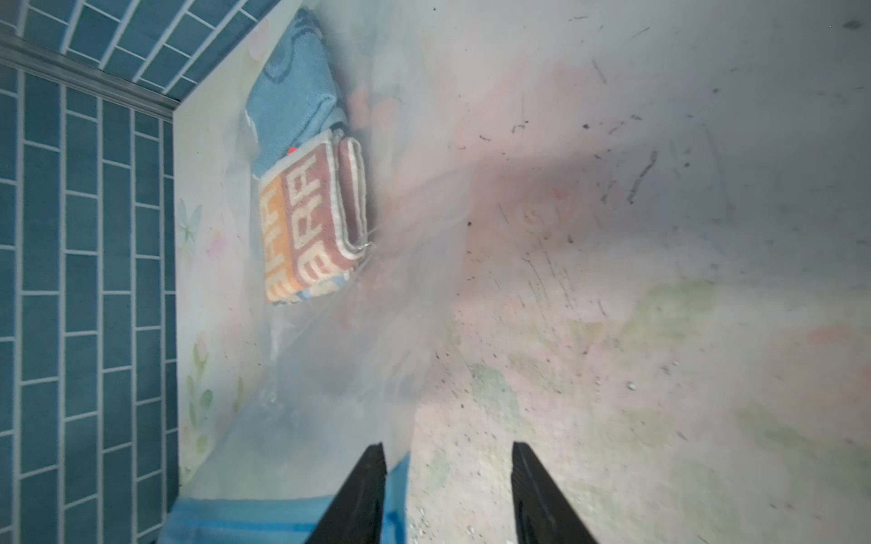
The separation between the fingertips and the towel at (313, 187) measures 24.4 cm.
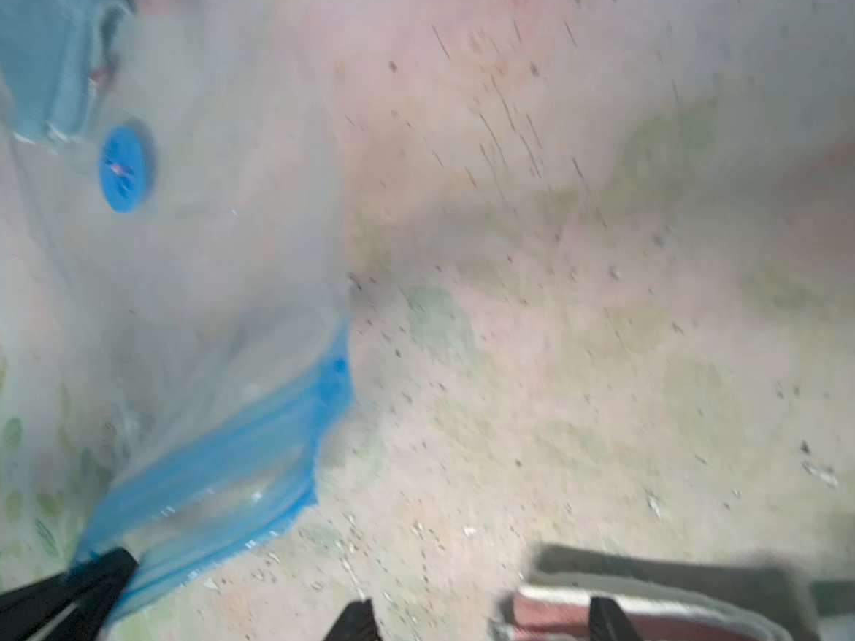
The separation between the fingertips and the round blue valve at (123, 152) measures 40.6 cm.
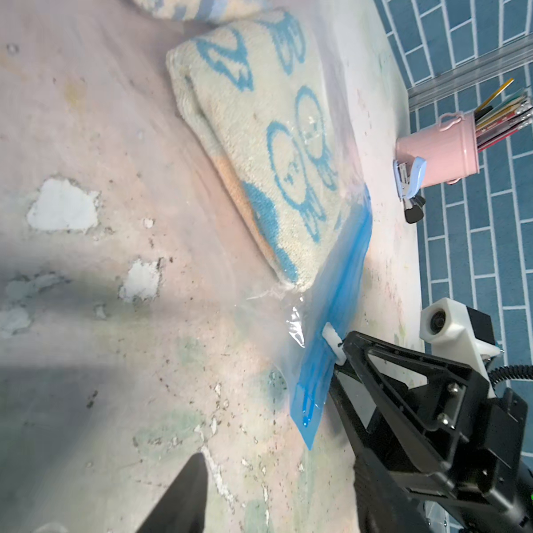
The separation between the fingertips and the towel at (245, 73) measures 15.8 cm.
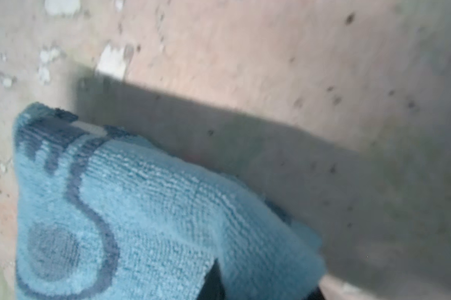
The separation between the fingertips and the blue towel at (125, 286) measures 5.6 cm.
